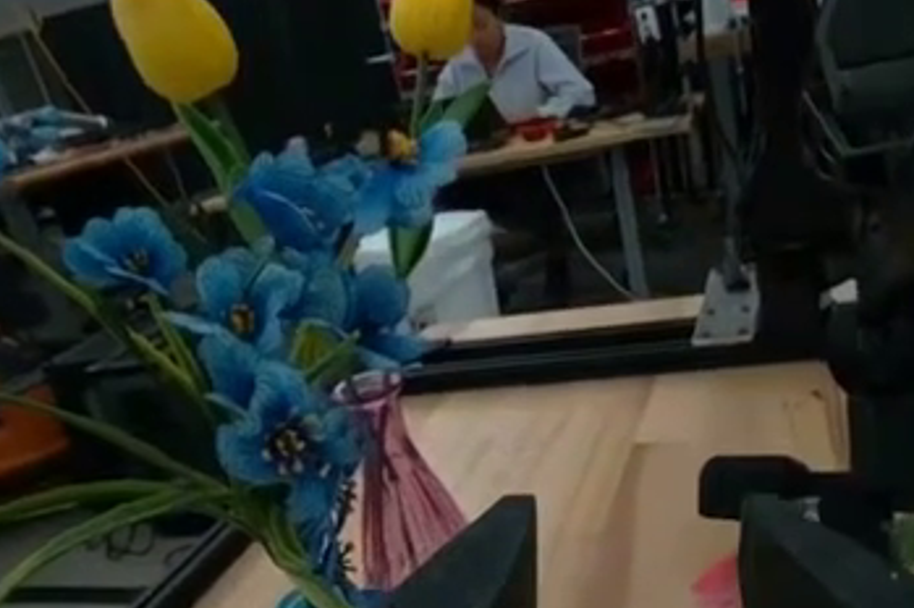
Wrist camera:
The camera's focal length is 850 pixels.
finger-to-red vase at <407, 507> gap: 12.8 in
